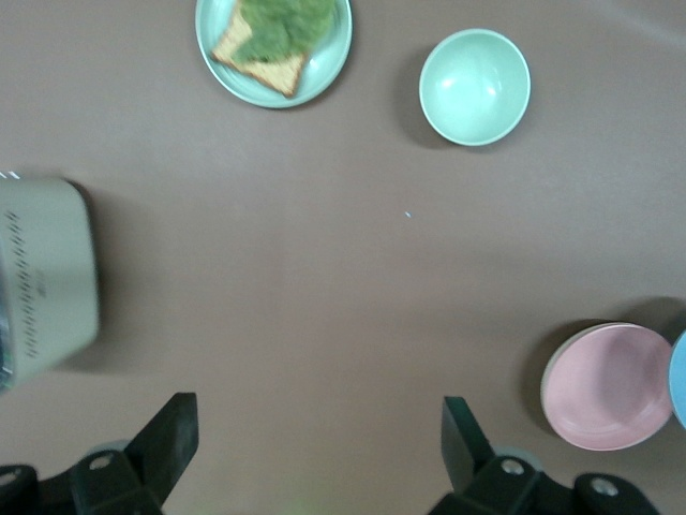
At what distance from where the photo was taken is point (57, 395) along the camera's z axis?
0.642m

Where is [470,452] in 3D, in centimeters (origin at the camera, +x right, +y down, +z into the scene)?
(3.4, 5.3, 11.4)

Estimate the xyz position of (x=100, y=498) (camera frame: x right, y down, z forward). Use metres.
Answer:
(-0.054, 0.051, 0.090)

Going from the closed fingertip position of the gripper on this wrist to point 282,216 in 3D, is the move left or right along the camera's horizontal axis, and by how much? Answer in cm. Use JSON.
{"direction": "left", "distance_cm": 8.0}

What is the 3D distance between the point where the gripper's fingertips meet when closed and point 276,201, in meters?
0.455

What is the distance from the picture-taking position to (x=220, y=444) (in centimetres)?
64.9

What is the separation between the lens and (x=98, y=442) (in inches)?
25.75

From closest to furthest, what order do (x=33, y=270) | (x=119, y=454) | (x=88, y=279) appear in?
1. (x=119, y=454)
2. (x=33, y=270)
3. (x=88, y=279)

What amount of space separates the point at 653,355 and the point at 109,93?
0.852 meters

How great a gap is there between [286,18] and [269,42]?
0.038 meters

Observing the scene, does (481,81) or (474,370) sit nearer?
(481,81)

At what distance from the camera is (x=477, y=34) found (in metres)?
0.504

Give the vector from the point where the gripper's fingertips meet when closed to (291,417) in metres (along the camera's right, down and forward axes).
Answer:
(-0.075, 0.177, 0.474)

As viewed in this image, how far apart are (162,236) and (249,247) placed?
0.417ft

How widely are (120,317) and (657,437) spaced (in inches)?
32.89

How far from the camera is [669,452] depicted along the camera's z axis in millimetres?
634

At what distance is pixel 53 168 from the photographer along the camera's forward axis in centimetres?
58.5

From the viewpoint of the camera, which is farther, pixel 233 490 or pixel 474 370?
pixel 233 490

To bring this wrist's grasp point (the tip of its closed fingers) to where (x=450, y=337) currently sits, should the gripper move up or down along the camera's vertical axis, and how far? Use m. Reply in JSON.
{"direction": "down", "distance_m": 0.049}

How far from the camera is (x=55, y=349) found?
520 millimetres

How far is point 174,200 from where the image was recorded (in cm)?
58.8

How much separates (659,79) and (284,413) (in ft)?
2.306

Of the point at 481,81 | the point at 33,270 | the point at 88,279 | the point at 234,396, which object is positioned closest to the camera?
the point at 33,270

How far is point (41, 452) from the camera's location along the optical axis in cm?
65.8

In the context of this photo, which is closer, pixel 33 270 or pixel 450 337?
pixel 33 270

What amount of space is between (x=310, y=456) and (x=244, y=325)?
0.763ft

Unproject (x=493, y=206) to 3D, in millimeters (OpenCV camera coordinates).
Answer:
(206, -78, 580)
